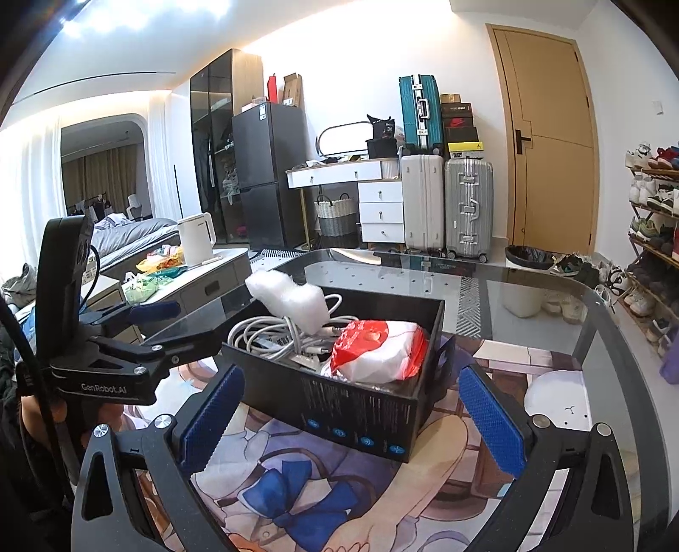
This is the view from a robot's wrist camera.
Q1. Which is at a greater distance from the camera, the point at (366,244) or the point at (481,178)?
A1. the point at (366,244)

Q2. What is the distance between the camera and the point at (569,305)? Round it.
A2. 1 foot

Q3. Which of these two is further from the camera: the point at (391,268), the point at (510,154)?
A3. the point at (510,154)

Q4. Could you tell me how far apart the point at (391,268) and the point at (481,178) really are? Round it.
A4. 5 feet

